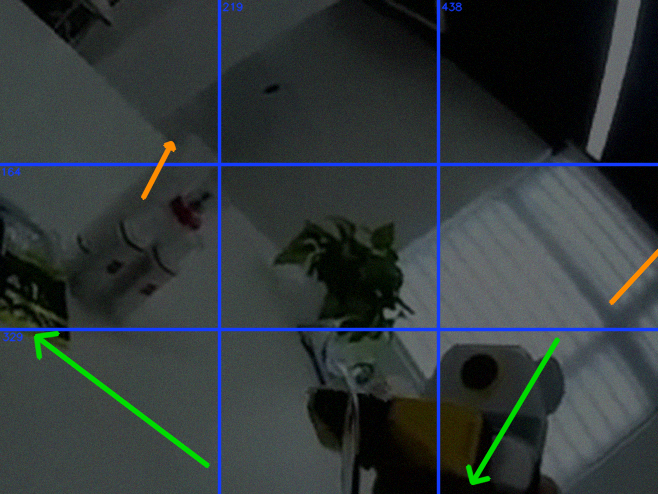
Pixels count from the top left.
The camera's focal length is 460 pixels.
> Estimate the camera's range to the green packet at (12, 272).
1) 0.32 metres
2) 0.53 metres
1
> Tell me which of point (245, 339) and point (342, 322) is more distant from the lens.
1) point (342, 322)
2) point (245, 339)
1
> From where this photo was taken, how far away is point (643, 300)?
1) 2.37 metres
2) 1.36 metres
1
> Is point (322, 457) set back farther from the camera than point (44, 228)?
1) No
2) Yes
2
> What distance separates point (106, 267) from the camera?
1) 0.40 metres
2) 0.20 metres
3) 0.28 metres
1
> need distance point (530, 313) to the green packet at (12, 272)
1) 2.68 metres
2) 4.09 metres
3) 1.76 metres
1
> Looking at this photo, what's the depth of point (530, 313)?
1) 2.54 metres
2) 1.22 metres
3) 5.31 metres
1
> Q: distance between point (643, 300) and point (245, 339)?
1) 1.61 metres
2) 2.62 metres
2
